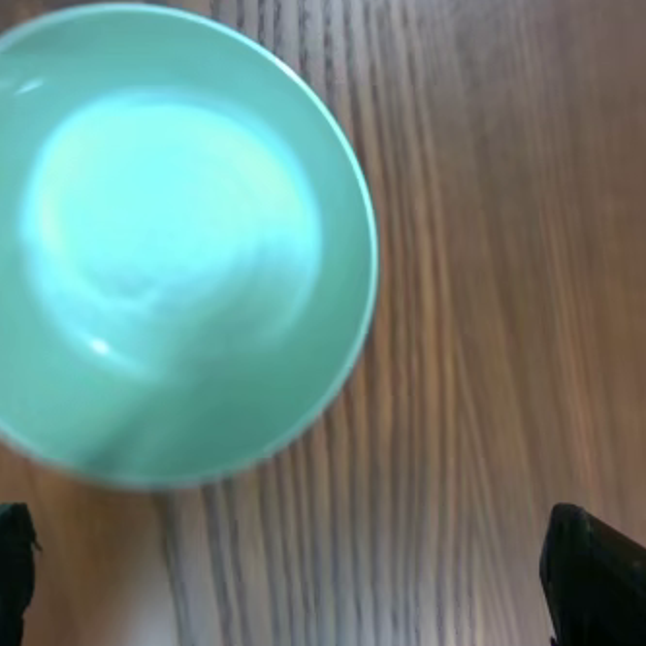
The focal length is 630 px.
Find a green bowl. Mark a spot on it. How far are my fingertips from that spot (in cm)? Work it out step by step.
Where the fingertips would meet: at (286, 535), depth ≈ 9.5 cm
Green bowl: at (138, 231), depth ≈ 20.2 cm
Forward = object depth − fingertip depth = 20.2 − 9.5 = 10.7 cm
Right of the fingertips ≈ -4.8 cm
Down from the fingertips ≈ -6.0 cm
Distance = √(forward² + right² + down²) = √(10.7² + (-4.8)² + (-6.0)²) = 13.2 cm
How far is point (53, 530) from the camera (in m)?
0.230
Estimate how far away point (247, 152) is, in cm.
19.6
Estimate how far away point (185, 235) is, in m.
0.202
